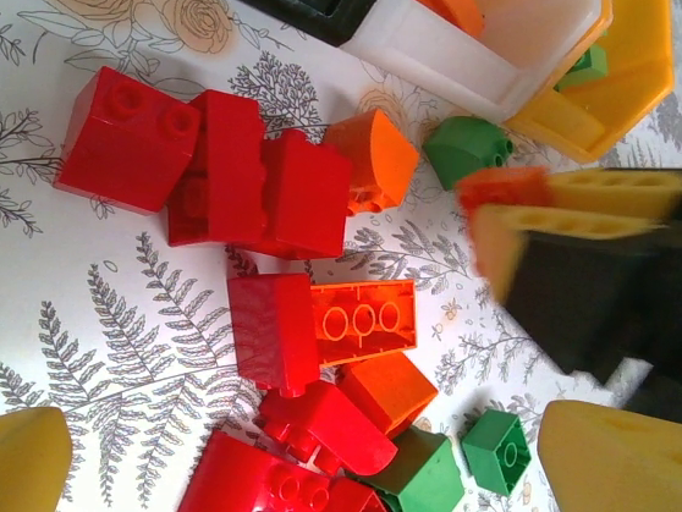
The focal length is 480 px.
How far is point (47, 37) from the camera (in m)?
0.15
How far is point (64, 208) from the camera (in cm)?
15.0
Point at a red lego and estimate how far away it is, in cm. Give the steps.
Pixel: (128, 146)
Edges: (112, 200), (146, 85)
Size in pixels = √((146 − 112)² + (200 − 85)²) = 120 px
True size ≈ 3.7 cm
Depth = focal length × true size ÷ size in pixels = 480 × 3.7 ÷ 120 = 14.8 cm
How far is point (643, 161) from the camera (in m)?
0.50
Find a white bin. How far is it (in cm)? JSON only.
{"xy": [539, 3], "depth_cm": 24.4}
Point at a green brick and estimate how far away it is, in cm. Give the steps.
Pixel: (495, 449)
Edges: (477, 483), (516, 417)
Size in pixels = √((516 − 477)² + (483 − 417)²) = 77 px
True size ≈ 4.4 cm
Depth = focal length × true size ÷ size in pixels = 480 × 4.4 ÷ 77 = 27.4 cm
